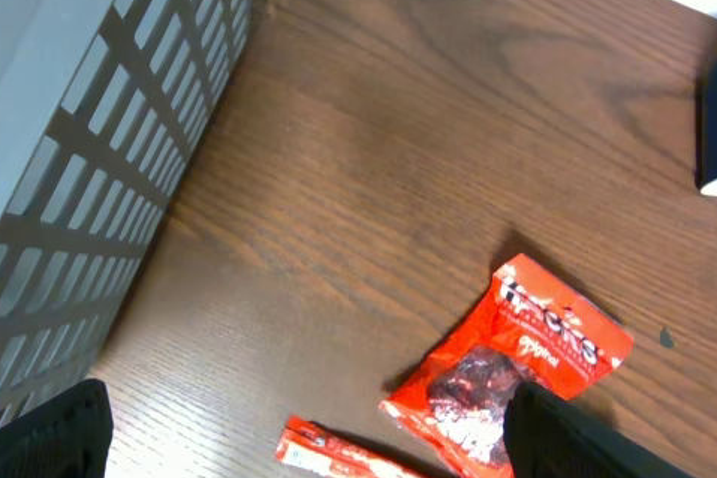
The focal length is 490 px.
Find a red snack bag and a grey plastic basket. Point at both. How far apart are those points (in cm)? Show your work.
Red snack bag: pixel (535, 334), depth ≈ 34.8 cm
Grey plastic basket: pixel (77, 108), depth ≈ 15.7 cm
Offset across the image ≈ 26.4 cm
Depth offset = 34.8 - 15.7 = 19.1 cm
Distance = √(offset across the image² + depth offset²) = √(26.4² + 19.1²) = 32.6 cm
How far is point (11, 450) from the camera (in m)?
0.068
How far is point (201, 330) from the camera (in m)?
0.374
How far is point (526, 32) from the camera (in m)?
0.408
